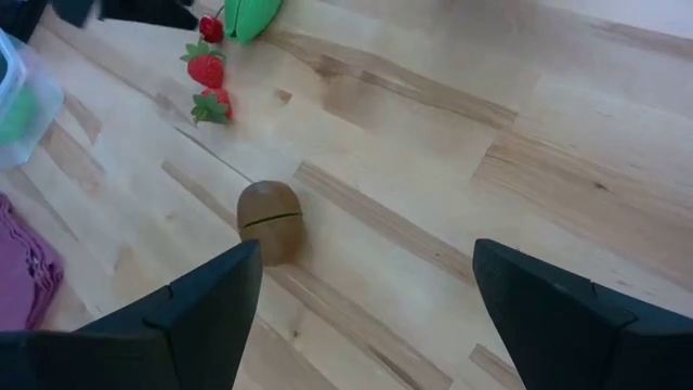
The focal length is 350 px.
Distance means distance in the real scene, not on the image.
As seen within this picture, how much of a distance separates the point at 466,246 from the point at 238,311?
0.183 metres

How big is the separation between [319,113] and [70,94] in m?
0.399

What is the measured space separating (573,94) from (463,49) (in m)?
0.081

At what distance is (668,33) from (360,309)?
0.260 metres

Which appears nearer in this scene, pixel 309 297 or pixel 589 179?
pixel 589 179

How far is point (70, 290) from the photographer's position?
0.400m

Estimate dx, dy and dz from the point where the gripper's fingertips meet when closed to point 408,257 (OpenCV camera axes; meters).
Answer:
(0.035, 0.027, 0.139)

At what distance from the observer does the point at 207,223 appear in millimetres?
332

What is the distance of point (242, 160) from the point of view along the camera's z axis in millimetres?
328

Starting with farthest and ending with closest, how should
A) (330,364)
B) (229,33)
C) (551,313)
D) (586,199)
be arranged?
(229,33) > (330,364) > (586,199) > (551,313)

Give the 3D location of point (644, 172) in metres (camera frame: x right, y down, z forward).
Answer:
(0.173, -0.012, 0.200)

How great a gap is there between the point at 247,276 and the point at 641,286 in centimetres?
21.7

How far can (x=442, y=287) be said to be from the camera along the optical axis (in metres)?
0.236

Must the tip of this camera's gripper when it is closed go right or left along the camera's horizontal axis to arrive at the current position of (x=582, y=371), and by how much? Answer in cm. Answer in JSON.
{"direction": "right", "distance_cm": 3.5}

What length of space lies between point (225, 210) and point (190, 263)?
63 millimetres

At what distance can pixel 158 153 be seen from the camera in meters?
0.378

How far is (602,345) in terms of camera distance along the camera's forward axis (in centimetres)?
6.3

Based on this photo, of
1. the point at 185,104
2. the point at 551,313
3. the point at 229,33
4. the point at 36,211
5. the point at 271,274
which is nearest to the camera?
the point at 551,313

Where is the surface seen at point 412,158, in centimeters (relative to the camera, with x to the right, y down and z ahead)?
(4.9, -2.5, 26.0)

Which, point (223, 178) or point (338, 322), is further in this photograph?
point (223, 178)

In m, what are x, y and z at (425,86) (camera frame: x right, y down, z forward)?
(0.060, -0.081, 0.265)

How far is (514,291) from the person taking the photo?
3.43 inches

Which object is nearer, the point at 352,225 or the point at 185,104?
the point at 352,225

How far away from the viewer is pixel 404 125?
0.875ft

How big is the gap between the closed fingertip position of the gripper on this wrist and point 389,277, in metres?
0.150

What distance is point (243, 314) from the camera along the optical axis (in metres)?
0.088

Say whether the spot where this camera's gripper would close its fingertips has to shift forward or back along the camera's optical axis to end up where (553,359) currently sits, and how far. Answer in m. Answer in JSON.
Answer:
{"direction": "back", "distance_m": 0.034}
